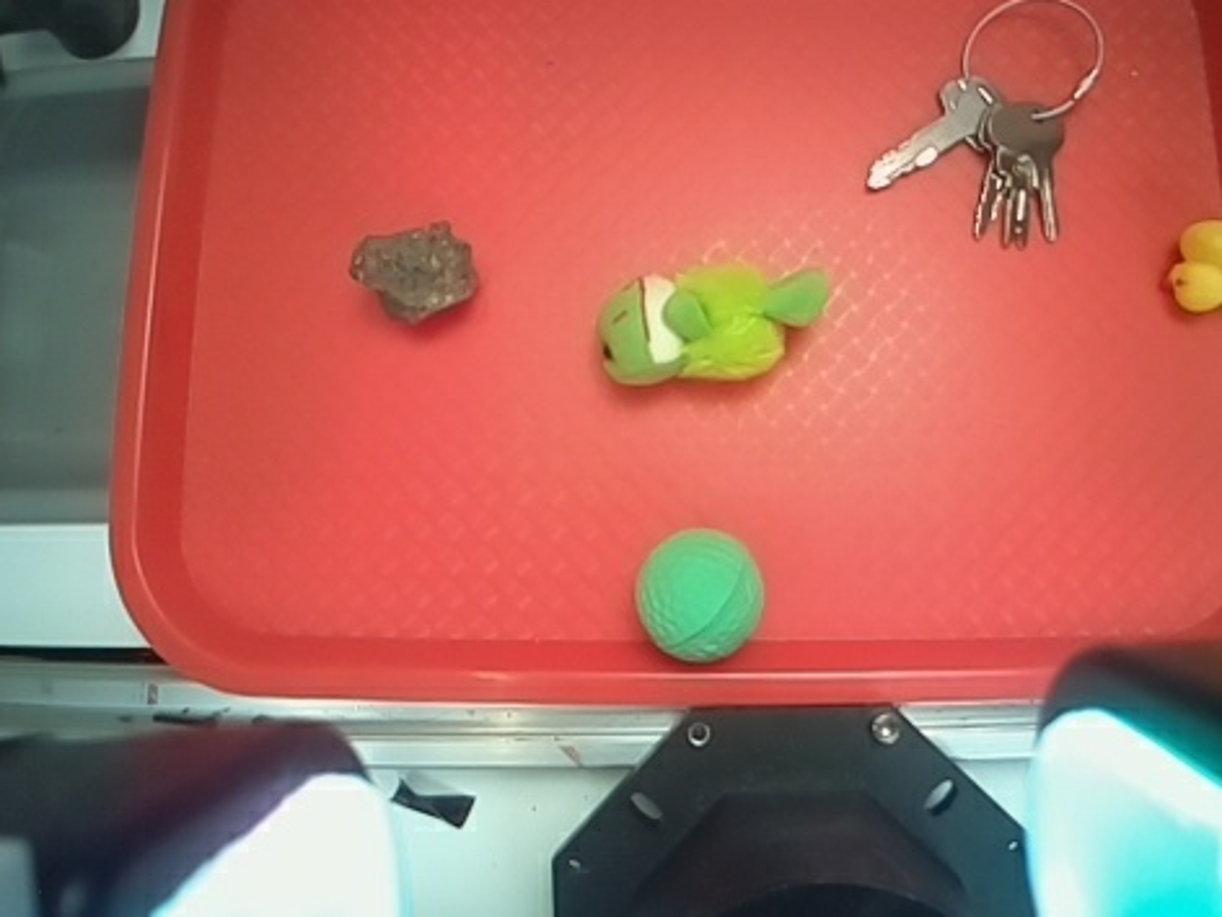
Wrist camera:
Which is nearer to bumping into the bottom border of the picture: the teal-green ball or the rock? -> The teal-green ball
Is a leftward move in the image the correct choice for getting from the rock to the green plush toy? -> No
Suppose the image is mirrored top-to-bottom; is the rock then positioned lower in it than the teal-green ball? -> Yes
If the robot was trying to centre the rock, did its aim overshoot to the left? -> No
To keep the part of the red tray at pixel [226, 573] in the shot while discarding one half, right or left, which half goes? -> Right
